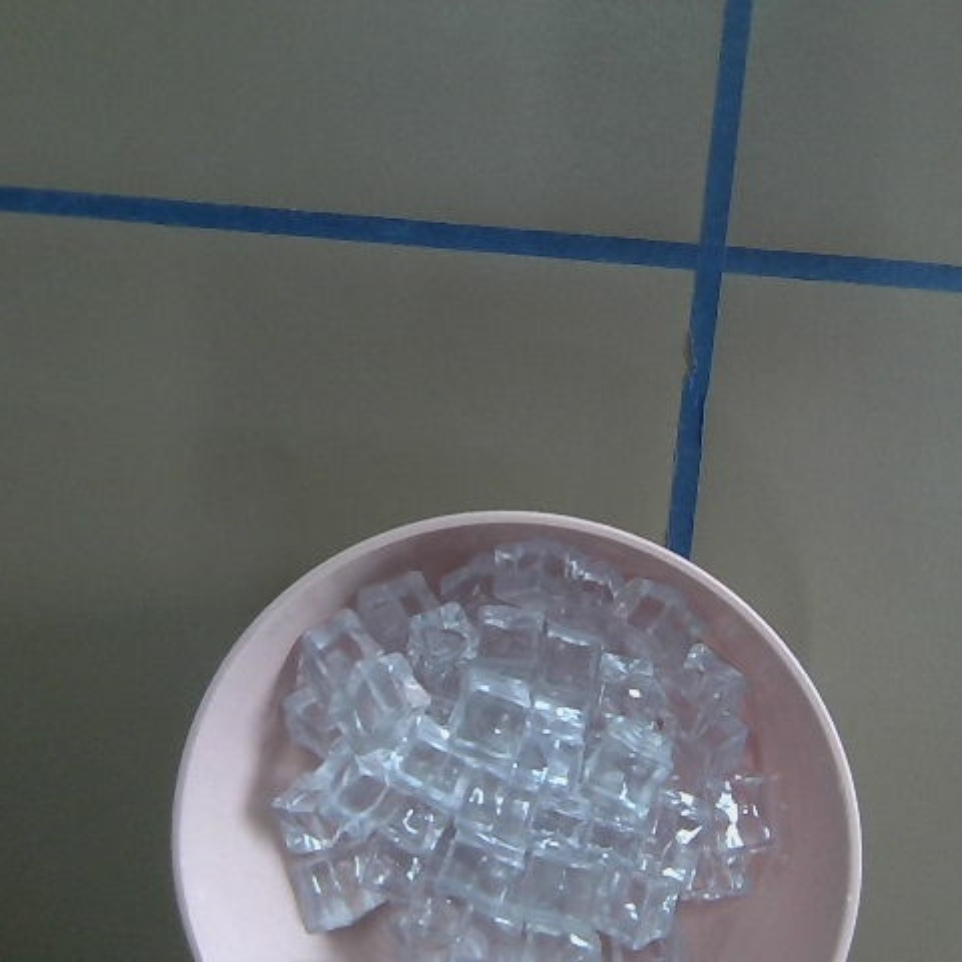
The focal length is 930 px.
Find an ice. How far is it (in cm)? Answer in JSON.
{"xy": [391, 602], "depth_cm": 31.8}
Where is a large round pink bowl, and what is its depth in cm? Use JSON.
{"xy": [798, 916], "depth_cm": 29.0}
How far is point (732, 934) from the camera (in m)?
0.32
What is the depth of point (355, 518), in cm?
36.9
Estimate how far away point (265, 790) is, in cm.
32.2
